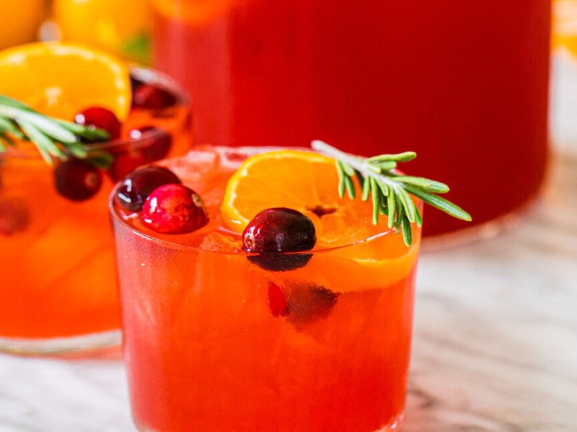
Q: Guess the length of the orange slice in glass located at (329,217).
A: 2.0 in
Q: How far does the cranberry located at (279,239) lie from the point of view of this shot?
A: 20.2 in
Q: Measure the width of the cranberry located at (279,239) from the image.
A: 0.6 in
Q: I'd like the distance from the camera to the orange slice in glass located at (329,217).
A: 21.2 in
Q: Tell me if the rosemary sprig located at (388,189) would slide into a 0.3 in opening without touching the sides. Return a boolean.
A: False
